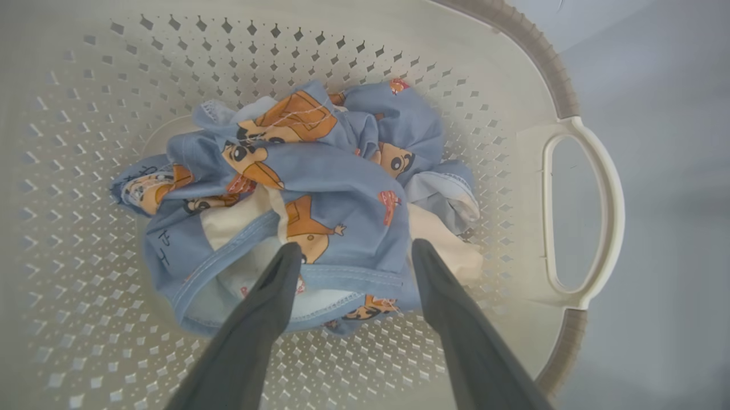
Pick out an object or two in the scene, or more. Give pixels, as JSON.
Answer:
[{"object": "basket", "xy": [581, 216]}]

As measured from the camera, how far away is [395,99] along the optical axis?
16.6 centimetres

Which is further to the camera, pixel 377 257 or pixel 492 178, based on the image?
pixel 492 178

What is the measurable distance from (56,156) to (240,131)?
0.102 metres

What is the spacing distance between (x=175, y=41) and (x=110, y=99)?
5.2cm

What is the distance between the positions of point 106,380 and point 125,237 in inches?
3.12

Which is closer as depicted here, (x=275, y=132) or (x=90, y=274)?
(x=275, y=132)

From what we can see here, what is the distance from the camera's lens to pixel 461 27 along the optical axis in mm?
142

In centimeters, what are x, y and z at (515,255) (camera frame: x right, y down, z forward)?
(9.0, 3.3, 16.7)

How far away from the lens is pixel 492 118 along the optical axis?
0.555 feet

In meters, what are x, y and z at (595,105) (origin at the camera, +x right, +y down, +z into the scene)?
(0.342, -0.139, 0.406)

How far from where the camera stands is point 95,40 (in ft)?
0.379

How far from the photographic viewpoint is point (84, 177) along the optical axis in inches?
5.92

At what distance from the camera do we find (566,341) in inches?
5.61

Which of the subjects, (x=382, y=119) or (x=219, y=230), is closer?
(x=219, y=230)

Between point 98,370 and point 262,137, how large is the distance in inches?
5.91

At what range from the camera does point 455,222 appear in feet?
0.584

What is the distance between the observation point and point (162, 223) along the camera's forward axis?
5.04 inches
